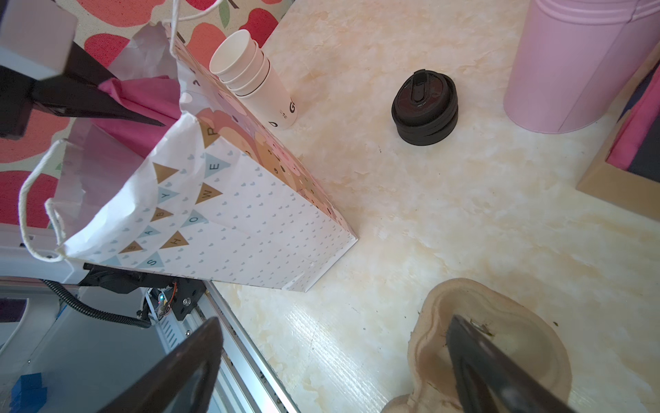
Report the distance the pink tumbler lies ahead of the fingertips along the gripper's heading.
Around 17.5 cm
What move in the plane at right angles to the fingers makes the tool tip face the pink tumbler head-on?
Right: 22.1 cm / up: 11.2 cm
